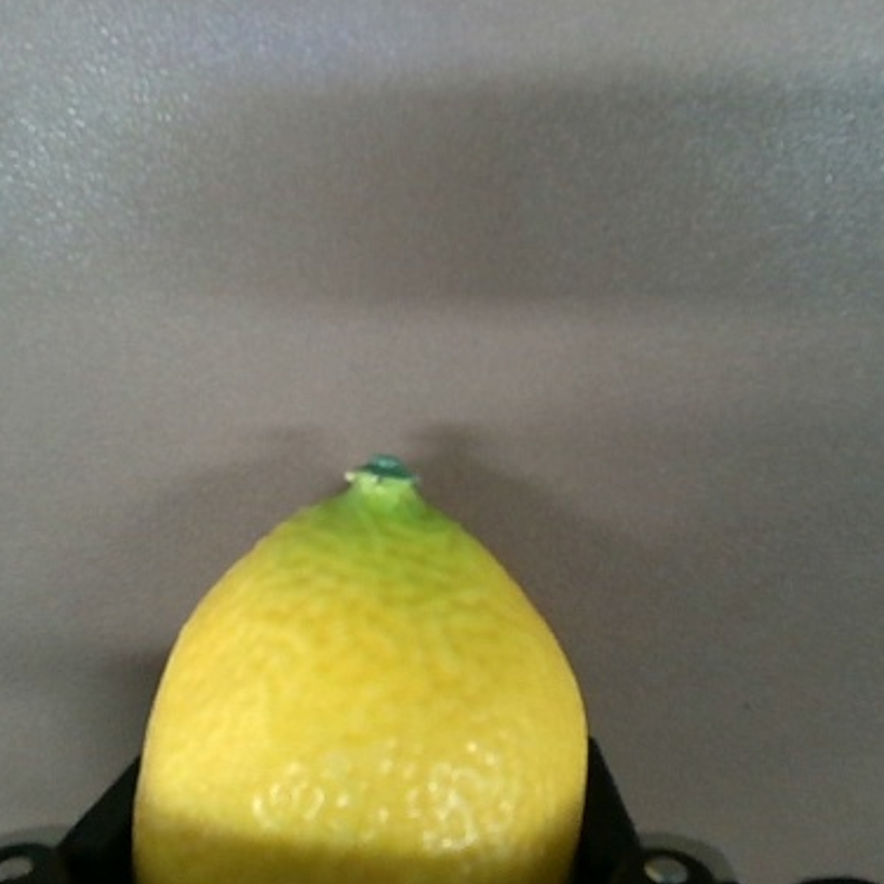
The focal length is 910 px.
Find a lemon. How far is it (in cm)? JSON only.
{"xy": [363, 786], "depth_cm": 10.4}
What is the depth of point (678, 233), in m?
0.14
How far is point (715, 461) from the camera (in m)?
0.15
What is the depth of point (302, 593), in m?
0.12
